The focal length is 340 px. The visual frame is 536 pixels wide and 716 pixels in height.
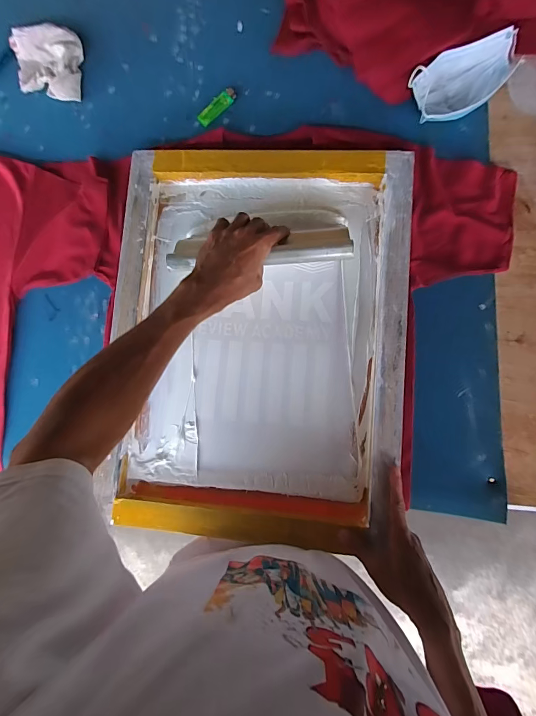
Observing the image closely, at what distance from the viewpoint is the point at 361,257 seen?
55.3cm

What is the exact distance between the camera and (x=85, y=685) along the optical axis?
0.569 feet

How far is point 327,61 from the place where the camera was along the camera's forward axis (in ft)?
1.971

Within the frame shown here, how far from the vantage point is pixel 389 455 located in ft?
1.606

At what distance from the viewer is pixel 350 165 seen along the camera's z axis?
533 mm

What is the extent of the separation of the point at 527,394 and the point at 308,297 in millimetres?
361

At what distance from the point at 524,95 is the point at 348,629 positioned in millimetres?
799

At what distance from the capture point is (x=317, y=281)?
1.821ft

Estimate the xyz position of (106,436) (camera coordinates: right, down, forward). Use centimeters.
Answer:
(-16.9, 8.2, 35.8)

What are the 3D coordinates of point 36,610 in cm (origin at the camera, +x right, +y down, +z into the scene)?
(-13.1, 14.3, 19.4)

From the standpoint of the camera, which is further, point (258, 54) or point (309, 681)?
point (258, 54)

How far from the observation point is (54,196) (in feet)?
2.002

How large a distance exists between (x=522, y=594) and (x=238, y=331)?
1575mm

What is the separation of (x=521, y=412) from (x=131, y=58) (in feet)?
2.990

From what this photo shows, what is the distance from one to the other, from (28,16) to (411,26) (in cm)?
74.2

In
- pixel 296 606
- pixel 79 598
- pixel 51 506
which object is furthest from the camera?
pixel 296 606

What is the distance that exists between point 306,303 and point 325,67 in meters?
0.426

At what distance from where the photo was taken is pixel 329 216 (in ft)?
1.792

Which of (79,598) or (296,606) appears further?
(296,606)

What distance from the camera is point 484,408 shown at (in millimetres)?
509

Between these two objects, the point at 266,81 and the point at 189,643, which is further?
the point at 266,81

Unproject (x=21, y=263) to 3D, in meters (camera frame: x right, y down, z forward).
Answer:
(-0.437, -0.167, 0.606)

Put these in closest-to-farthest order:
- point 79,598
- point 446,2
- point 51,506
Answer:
point 79,598 → point 51,506 → point 446,2
